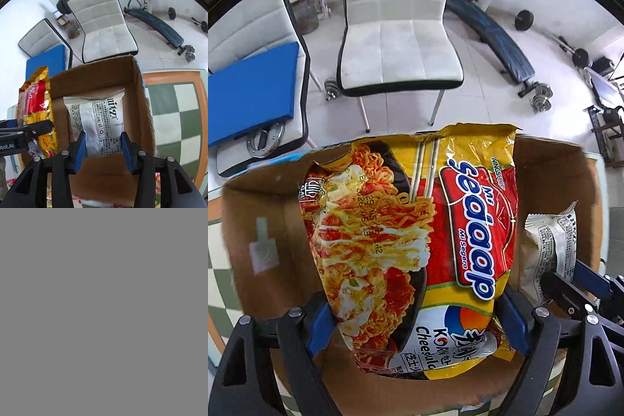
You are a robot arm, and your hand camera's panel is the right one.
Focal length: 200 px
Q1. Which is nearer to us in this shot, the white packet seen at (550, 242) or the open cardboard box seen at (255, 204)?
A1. The white packet, it seems.

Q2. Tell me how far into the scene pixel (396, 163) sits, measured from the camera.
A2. It's 8.8 centimetres away.

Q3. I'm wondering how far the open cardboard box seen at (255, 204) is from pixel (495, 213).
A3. About 19.5 centimetres, straight-line.

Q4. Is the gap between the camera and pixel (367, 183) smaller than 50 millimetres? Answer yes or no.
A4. No.

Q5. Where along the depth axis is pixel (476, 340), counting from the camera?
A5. It's roughly 7.9 centimetres from the lens.

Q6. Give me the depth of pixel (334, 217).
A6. Close to 8.0 centimetres.

